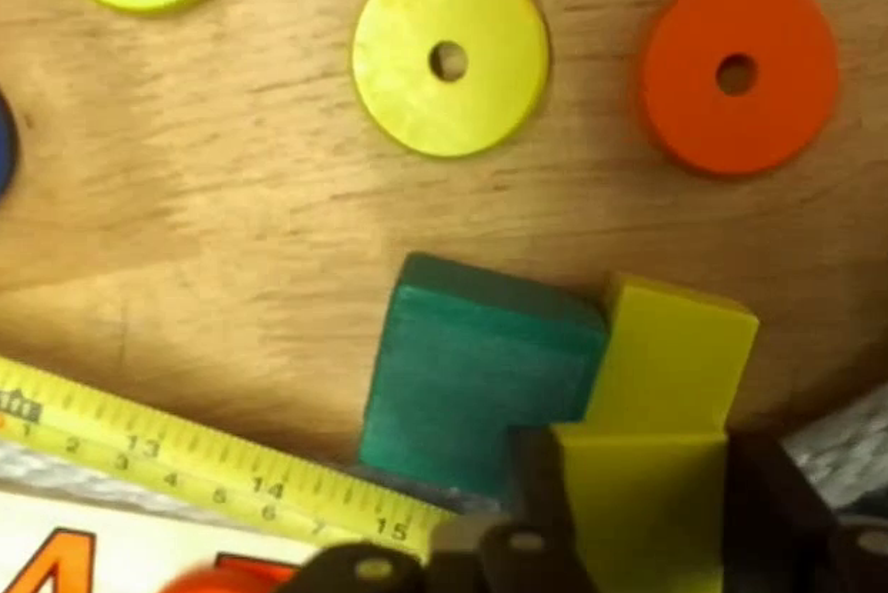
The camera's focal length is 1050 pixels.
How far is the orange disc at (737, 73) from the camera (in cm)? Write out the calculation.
Actual size: about 3.6 cm
Edge pixels: (640, 73), (837, 73)
Size in the image = 837 - 640 = 197 px
Depth = focal length * actual size / size in the image = 1050 * 3.6 / 197 = 19.2 cm
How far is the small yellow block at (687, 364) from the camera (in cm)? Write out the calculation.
Actual size: about 2.6 cm
Edge pixels: (605, 350), (741, 374)
Size in the image = sqrt((741 - 605)^2 + (374 - 350)^2) = 138 px
Depth = focal length * actual size / size in the image = 1050 * 2.6 / 138 = 19.8 cm
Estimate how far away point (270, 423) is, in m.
0.228
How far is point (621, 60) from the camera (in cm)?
20.2
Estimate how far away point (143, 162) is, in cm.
21.1
